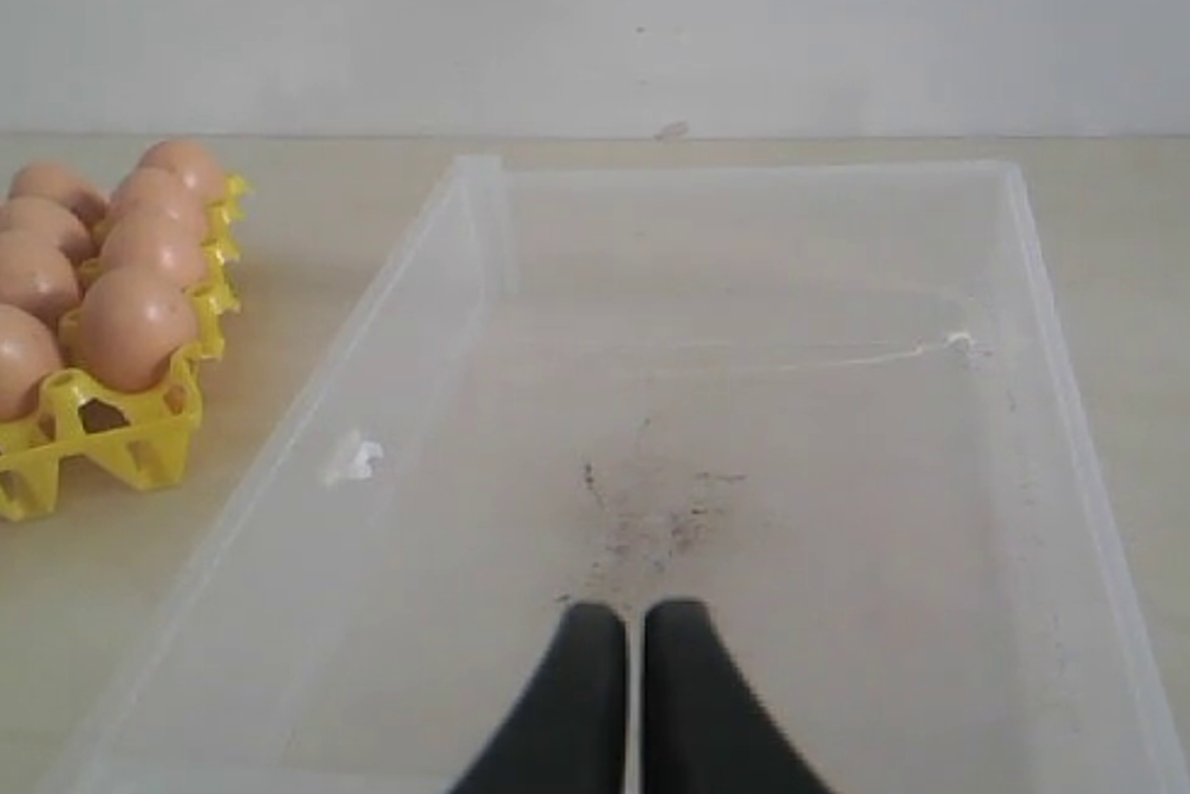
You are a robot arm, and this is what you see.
A gripper closing on one of the brown eggs needs an opening of about forty-six millimetres.
The distance from the camera to the brown eggs is four hundred seventy millimetres.
